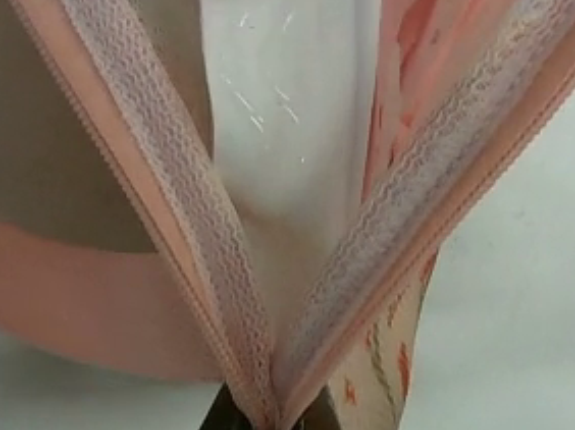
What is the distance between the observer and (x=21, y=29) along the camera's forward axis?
17.9 cm

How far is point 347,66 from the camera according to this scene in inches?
7.24

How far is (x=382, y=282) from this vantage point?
0.371ft

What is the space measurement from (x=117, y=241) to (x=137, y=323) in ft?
0.09

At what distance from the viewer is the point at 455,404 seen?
1.230ft

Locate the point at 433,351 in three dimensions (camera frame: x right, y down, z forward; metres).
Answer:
(0.065, 0.061, 0.348)

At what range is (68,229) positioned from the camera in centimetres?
19.7

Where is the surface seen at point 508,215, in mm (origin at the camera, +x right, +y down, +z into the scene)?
(107, 0, 378)

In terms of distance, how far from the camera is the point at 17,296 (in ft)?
0.60

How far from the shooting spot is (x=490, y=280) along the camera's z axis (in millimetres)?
378

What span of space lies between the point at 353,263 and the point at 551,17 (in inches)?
1.73

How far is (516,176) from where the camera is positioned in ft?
1.24

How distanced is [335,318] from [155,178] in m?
0.03

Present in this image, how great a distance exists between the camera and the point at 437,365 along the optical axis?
1.163ft

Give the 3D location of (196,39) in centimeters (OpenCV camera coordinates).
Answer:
(-2.0, -4.0, 18.6)

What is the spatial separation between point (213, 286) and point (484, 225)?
0.26m
